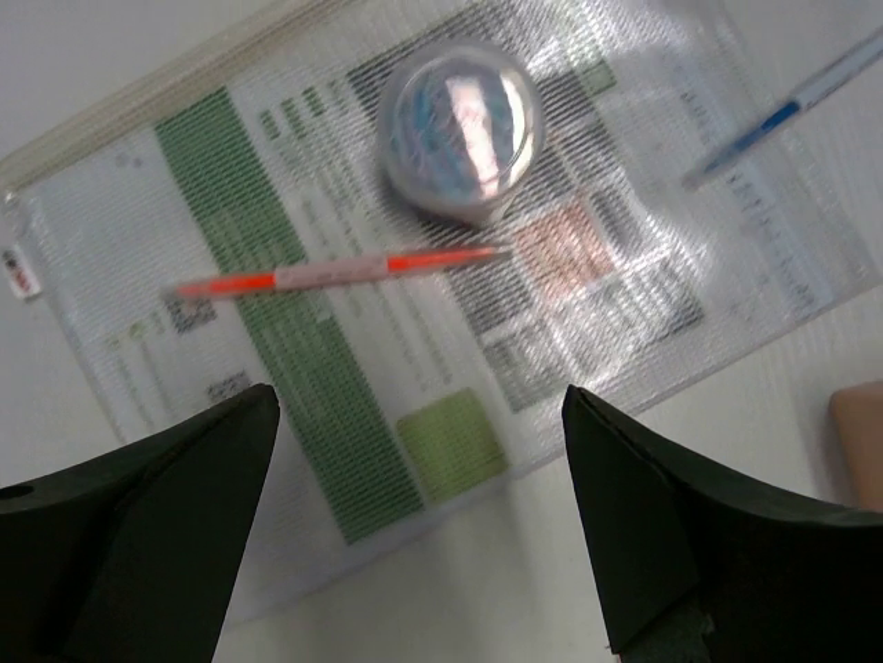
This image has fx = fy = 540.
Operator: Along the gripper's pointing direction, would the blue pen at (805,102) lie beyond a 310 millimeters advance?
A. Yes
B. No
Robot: B. No
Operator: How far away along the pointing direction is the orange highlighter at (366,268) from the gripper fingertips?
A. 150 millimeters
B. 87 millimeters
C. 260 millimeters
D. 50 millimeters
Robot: B. 87 millimeters
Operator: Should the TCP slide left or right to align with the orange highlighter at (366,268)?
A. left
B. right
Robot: A. left
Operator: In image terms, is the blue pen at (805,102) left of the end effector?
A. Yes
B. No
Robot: B. No
